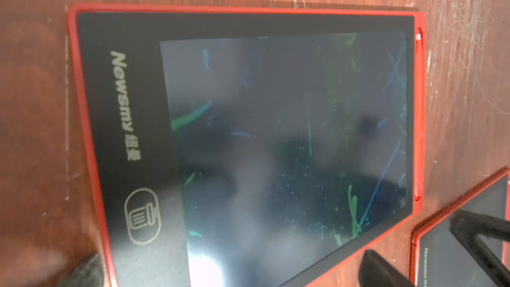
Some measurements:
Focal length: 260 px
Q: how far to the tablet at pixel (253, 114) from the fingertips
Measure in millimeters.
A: approximately 55mm
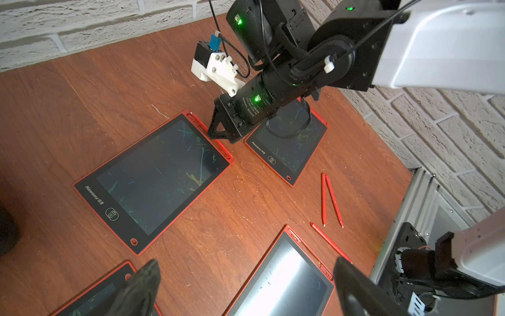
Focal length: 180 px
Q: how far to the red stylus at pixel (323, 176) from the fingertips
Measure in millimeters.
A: approximately 365mm
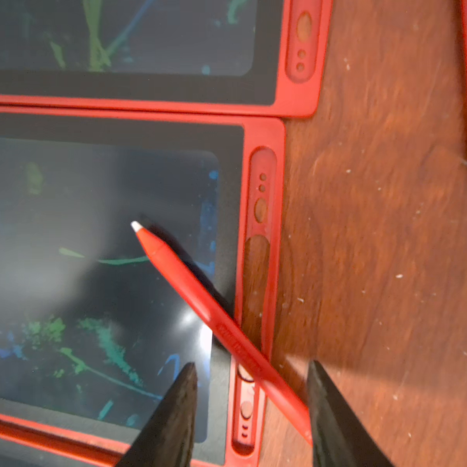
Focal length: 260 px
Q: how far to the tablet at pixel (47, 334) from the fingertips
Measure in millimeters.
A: approximately 101mm
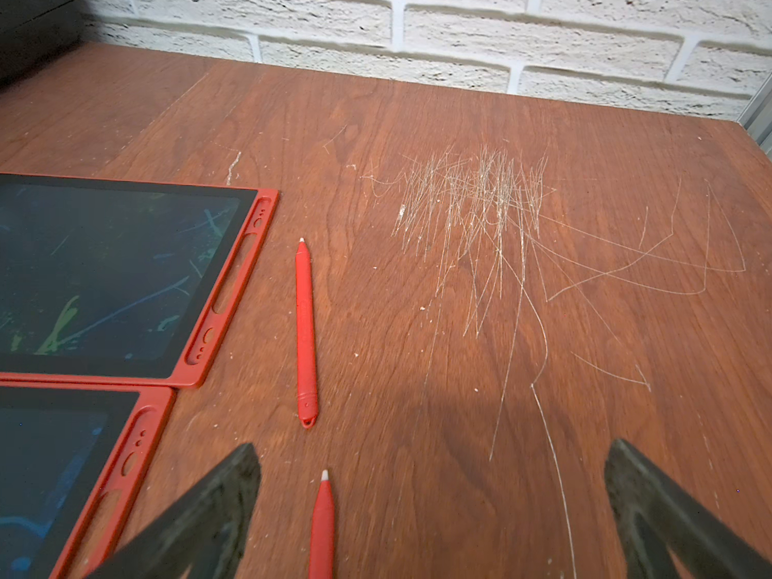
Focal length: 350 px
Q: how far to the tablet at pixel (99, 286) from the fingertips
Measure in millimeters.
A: approximately 226mm
